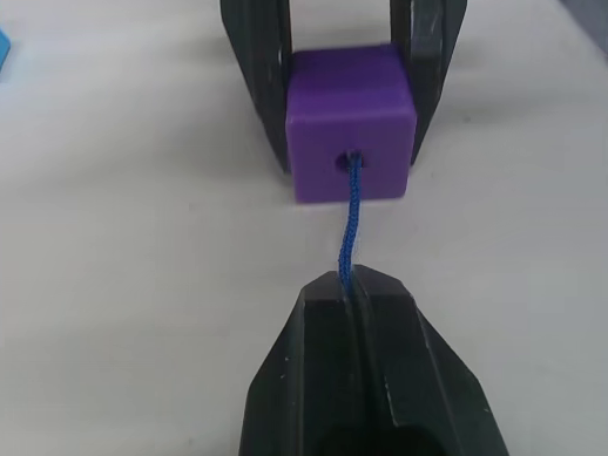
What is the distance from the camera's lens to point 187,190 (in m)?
0.131

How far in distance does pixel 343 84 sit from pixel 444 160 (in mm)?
38

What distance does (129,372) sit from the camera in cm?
10.2

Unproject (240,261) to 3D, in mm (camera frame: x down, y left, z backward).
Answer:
(8, 16, -116)

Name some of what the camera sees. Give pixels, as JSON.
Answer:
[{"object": "lace", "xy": [351, 219]}]

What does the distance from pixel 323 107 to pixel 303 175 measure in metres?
0.018

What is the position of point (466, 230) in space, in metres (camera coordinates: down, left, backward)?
(0.001, -0.040, -0.115)

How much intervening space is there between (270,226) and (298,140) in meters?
0.025

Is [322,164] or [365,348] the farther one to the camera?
[322,164]

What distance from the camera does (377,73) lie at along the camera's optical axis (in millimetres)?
112

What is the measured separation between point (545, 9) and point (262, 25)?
0.119 m

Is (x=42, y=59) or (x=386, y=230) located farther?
(x=42, y=59)

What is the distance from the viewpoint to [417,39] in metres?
0.108

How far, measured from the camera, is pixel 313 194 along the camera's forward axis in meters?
0.121

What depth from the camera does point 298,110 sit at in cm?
10.6

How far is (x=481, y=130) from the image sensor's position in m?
0.134

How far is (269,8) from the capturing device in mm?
112
